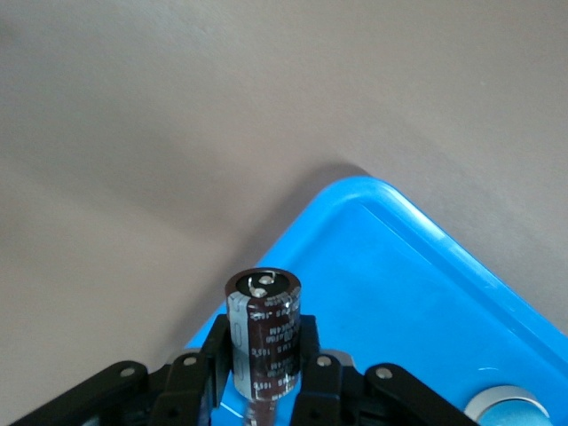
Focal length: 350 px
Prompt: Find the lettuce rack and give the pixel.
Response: not found

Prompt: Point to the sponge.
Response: not in the image

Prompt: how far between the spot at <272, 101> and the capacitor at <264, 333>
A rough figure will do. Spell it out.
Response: seven inches

